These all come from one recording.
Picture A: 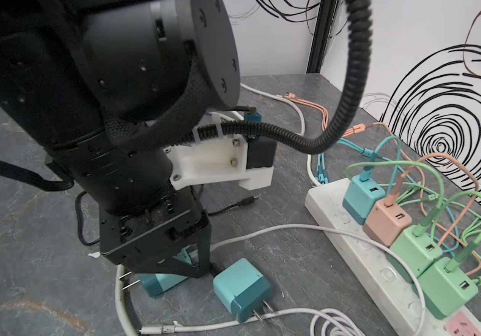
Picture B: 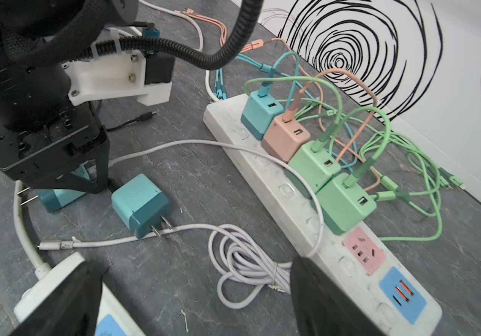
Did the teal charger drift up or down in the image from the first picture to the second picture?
Up
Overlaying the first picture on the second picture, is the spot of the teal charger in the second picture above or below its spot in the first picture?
Above
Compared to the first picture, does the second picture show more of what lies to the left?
No
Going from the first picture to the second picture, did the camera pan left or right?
Right
